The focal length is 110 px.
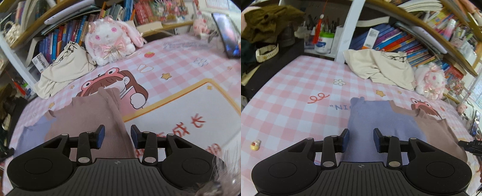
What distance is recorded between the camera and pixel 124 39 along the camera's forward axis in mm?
352

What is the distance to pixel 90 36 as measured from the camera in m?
0.347

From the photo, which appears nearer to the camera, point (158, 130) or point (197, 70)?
point (158, 130)

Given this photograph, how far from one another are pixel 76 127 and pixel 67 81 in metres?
0.286

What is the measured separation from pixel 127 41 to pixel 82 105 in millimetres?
275

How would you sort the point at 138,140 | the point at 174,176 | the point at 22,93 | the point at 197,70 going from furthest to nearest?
the point at 22,93 → the point at 197,70 → the point at 138,140 → the point at 174,176

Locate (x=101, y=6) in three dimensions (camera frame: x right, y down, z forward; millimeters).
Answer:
(-75, -440, 381)

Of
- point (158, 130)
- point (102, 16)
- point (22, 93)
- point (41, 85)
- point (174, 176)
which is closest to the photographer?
point (174, 176)

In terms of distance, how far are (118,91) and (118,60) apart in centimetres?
18.7

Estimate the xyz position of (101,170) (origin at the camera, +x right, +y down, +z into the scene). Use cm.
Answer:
(-0.8, 3.5, 4.9)

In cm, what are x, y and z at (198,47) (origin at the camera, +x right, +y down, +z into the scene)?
(27.9, -18.2, 28.2)

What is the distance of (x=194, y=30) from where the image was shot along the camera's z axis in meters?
0.321

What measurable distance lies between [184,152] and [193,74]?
0.235 metres

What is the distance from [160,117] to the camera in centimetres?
18.8

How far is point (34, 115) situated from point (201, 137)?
565mm

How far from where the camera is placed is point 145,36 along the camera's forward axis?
422 millimetres

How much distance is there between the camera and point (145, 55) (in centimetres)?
35.3

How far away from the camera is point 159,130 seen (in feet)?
0.571

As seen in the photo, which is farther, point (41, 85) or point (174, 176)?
point (41, 85)

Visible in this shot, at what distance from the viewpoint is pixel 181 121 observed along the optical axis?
0.544 feet

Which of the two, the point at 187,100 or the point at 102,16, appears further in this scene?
the point at 102,16

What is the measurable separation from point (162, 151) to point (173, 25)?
53.1 centimetres

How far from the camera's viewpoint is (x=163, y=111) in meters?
0.194
